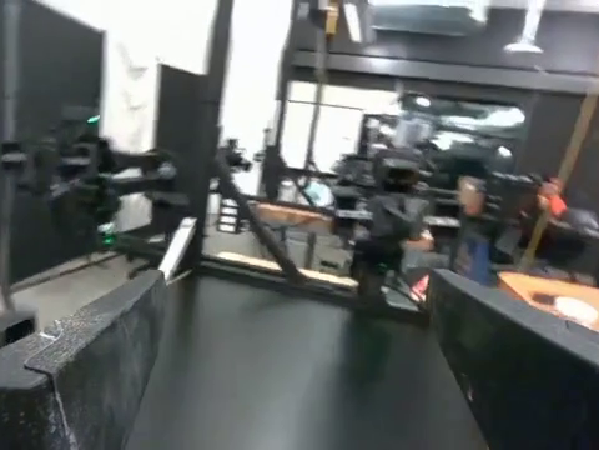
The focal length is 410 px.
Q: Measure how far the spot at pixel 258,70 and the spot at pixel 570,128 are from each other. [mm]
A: about 3020mm
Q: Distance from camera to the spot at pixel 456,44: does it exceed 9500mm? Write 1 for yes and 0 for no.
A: 0
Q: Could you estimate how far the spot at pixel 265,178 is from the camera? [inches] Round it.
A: about 83in
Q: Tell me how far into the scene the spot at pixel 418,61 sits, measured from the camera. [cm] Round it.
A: about 422cm
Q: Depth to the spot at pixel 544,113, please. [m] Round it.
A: about 4.08m
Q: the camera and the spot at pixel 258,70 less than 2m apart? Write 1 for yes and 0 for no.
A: 0
